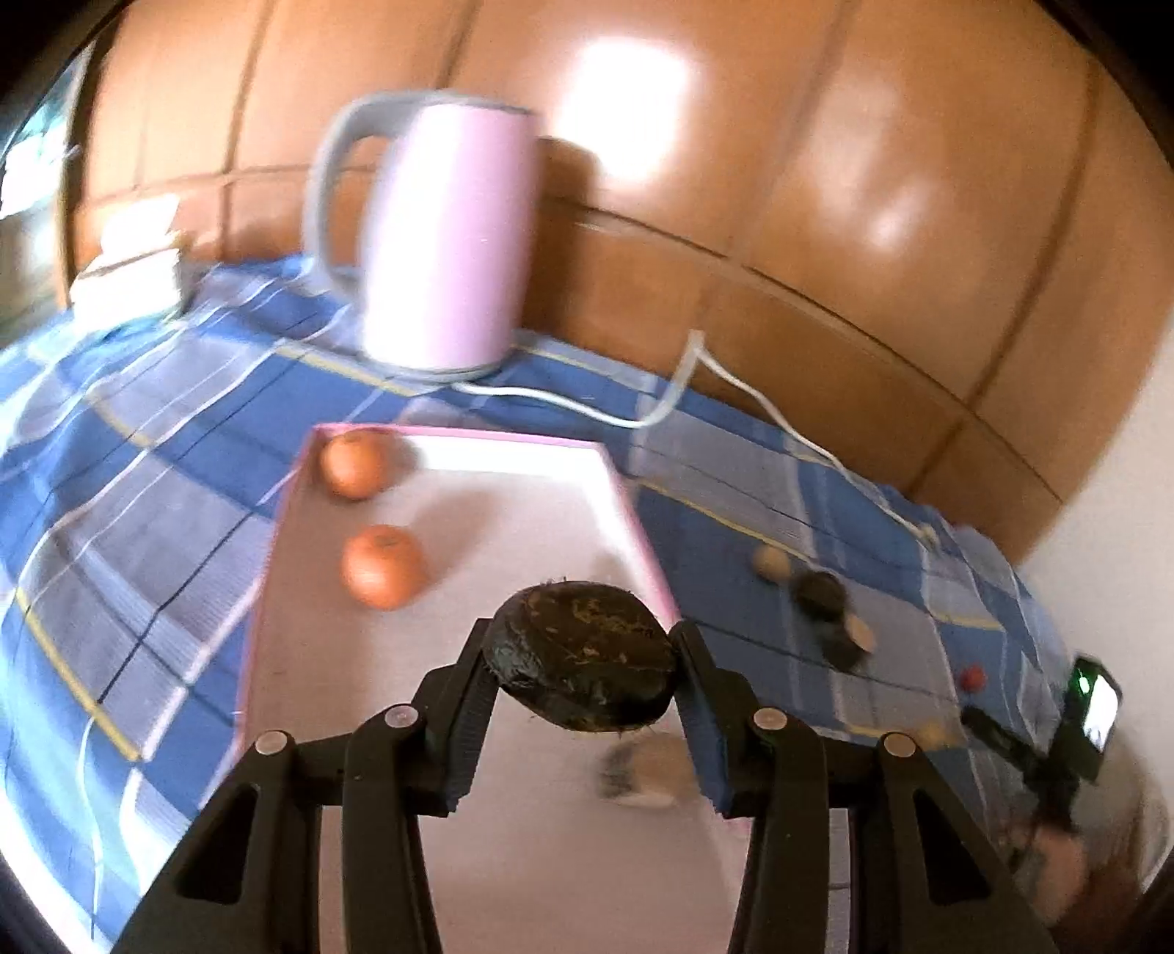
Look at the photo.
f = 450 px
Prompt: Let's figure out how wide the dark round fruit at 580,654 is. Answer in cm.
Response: Measured across, the dark round fruit at 580,654 comes to 4.2 cm.

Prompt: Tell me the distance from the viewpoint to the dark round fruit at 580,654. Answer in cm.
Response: The depth of the dark round fruit at 580,654 is 8.9 cm.

